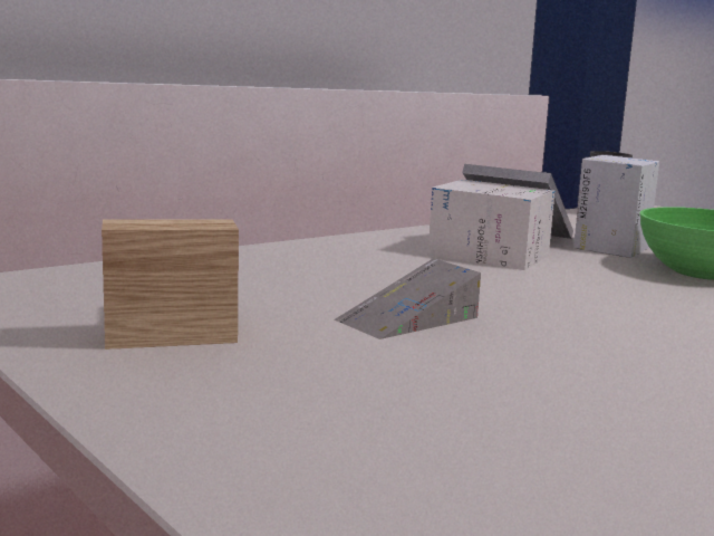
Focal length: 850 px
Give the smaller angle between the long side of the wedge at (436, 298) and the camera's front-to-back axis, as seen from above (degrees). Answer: 52
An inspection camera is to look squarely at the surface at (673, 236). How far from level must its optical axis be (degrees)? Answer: 14
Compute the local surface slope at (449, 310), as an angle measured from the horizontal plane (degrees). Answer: 90
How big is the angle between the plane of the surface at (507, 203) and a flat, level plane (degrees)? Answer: 89
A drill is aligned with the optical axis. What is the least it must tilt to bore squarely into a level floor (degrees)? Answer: 76
